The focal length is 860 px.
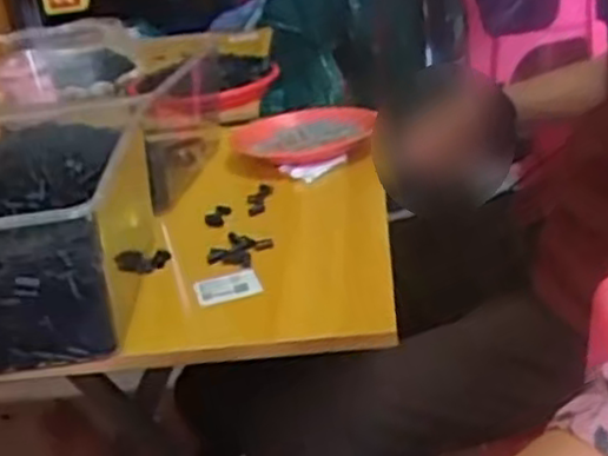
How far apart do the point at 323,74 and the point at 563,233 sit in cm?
129.9

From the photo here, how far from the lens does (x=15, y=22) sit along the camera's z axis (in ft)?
6.264

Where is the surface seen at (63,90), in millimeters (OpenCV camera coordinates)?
(-377, -216, 1367)

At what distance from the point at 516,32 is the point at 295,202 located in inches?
57.92

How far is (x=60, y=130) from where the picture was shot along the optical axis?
108.7 centimetres

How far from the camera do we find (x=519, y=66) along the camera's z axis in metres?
2.309

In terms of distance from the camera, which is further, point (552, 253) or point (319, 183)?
point (319, 183)

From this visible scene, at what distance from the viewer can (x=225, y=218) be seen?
37.53 inches

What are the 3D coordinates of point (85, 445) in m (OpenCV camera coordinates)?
(-0.308, 0.308, 1.218)

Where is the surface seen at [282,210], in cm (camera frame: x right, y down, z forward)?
(-2.5, -2.0, 99.4)

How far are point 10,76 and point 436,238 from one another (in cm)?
70.0

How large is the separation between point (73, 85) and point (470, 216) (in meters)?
0.688

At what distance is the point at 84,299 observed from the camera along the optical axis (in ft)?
2.229

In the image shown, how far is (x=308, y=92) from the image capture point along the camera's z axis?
7.078 feet

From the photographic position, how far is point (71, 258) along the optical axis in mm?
699

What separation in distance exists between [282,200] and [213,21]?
112.1 cm

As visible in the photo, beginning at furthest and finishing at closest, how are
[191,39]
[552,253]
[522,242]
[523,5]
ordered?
[523,5] > [191,39] > [522,242] > [552,253]

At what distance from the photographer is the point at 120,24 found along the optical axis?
1698 millimetres

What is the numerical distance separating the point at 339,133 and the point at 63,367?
55.2 cm

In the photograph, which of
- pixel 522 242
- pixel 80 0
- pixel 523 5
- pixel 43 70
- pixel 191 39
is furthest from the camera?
pixel 523 5

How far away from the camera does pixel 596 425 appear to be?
1.299 feet

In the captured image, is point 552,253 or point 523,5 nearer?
point 552,253

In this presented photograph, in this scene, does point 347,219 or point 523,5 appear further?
point 523,5
